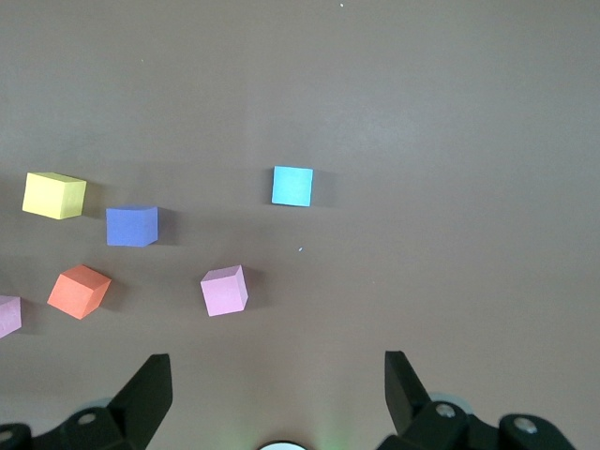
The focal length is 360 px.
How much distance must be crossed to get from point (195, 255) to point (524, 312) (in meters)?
0.610

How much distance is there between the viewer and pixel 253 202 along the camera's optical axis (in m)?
0.634

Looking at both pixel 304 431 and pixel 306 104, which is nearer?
pixel 306 104

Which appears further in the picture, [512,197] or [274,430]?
[274,430]

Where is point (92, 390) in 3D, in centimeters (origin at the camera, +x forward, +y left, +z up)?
(70.2, 41.0, -32.0)

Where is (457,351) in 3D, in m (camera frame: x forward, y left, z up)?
(0.677, -0.292, -0.234)

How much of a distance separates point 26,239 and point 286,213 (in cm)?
47.3

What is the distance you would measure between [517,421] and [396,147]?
559mm

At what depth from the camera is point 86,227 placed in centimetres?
64.5

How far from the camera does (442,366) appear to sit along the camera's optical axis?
2.240 ft

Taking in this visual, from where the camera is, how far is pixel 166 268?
25.86 inches

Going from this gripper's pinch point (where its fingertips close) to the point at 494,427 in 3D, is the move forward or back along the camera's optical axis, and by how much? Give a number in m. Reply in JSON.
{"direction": "back", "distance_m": 0.060}

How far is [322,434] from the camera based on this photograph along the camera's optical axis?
2.334 feet

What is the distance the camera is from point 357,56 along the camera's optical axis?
590 millimetres

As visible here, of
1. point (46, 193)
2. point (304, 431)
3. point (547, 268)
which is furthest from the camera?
point (304, 431)

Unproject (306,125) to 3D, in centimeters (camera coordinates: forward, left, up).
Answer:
(60.9, -0.6, 17.0)

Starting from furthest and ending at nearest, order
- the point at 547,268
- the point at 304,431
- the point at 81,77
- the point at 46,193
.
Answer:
the point at 304,431, the point at 547,268, the point at 81,77, the point at 46,193

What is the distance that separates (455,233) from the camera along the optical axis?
63.8 centimetres

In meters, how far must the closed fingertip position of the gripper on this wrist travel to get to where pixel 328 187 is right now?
0.484

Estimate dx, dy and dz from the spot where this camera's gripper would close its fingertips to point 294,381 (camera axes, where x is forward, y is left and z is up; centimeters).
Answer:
(52.8, 0.4, -23.6)

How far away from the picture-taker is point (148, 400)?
0.127 m

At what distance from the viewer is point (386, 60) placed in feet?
1.935

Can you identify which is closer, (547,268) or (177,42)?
(177,42)

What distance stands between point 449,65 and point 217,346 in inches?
25.22

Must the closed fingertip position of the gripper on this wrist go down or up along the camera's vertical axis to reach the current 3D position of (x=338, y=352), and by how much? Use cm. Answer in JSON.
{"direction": "down", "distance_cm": 17.8}

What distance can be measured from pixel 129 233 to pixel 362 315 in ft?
1.394

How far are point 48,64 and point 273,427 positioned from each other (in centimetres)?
76.9
